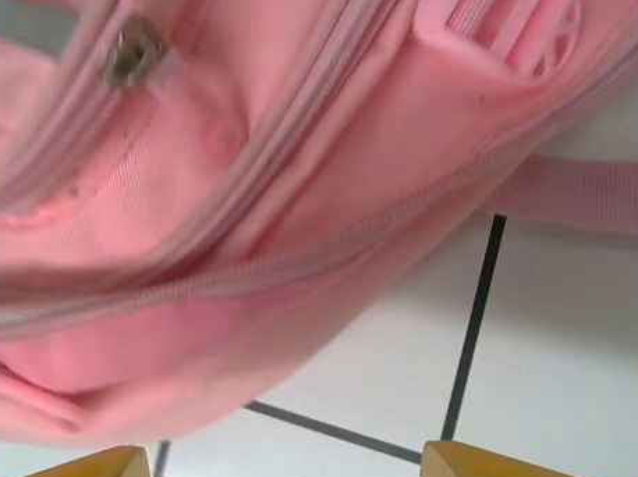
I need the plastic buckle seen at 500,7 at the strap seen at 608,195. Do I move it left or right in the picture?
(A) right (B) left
(A) right
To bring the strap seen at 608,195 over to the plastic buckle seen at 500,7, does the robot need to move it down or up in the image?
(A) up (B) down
(A) up
